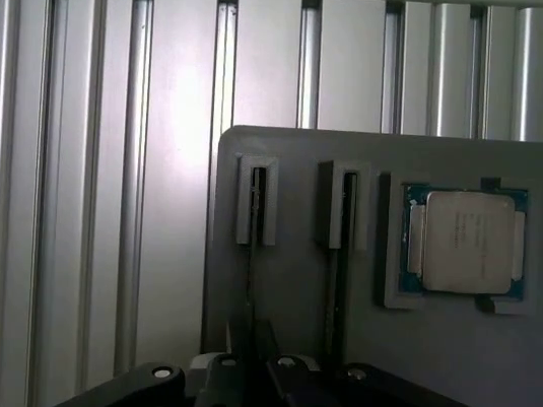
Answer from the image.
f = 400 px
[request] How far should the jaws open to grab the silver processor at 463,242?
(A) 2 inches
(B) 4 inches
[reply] A
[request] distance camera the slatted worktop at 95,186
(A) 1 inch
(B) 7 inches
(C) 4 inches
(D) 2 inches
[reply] B
